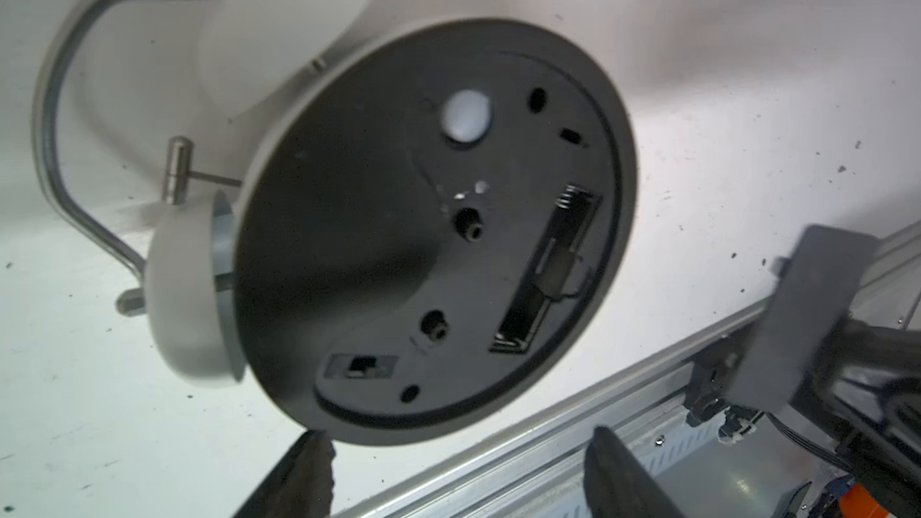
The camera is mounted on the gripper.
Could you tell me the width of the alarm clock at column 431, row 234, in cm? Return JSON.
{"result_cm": 8.7}
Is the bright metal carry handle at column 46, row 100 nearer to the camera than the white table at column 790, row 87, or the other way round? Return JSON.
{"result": "bright metal carry handle"}
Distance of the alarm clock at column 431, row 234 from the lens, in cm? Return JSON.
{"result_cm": 11.2}
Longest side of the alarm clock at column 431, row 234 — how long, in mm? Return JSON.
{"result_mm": 170}
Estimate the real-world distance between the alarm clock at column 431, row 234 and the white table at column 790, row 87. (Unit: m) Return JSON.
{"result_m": 0.251}
